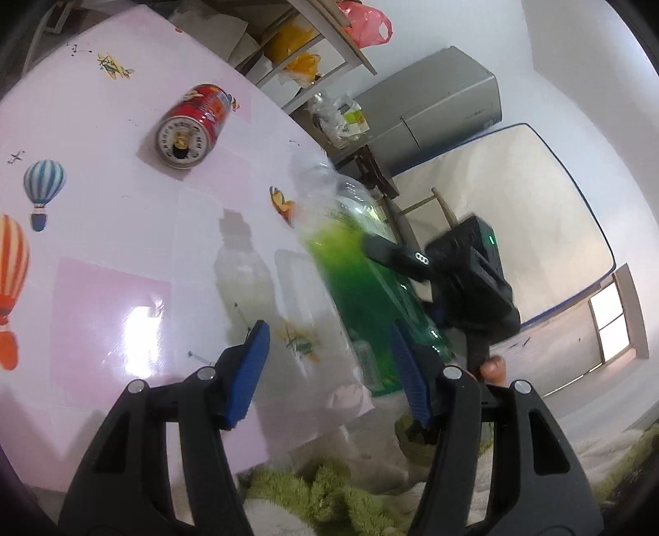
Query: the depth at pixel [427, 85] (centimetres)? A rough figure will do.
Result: 153 centimetres
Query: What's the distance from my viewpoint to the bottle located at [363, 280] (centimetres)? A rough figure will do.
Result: 18 centimetres
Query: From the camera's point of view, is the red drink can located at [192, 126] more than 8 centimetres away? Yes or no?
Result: yes
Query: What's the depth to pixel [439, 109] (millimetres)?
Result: 1526 millimetres
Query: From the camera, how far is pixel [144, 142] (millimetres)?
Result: 178 millimetres
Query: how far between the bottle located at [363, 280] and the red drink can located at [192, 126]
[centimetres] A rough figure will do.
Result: 19 centimetres
